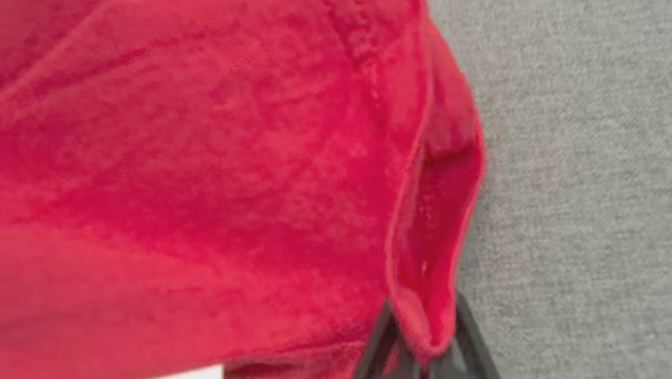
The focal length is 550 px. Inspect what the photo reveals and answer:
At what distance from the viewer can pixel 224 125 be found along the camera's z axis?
0.11m

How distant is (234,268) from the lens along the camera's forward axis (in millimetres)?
109

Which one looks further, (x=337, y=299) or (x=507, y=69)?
(x=507, y=69)

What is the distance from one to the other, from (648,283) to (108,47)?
0.358 feet

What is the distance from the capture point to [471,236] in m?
0.11

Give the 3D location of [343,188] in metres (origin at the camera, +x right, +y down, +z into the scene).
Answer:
(0.002, 0.000, 0.105)

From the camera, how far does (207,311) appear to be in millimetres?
104

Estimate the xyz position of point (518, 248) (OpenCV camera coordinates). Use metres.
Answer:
(0.037, 0.012, 0.108)

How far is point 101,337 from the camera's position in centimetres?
10.5

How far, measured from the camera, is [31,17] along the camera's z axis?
4.51 inches

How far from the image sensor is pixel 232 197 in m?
0.11

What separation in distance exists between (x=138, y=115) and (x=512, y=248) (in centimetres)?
7.6

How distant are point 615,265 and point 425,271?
0.125ft

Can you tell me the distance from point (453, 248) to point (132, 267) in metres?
0.06

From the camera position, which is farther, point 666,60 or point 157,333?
point 666,60

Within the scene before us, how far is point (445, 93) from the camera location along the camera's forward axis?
10.6cm

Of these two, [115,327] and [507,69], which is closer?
[115,327]

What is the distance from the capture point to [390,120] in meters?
0.10

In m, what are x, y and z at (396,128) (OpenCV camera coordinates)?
(0.012, -0.011, 0.104)

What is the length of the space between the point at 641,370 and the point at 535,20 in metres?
0.09

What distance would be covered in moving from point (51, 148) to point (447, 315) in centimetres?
8.1
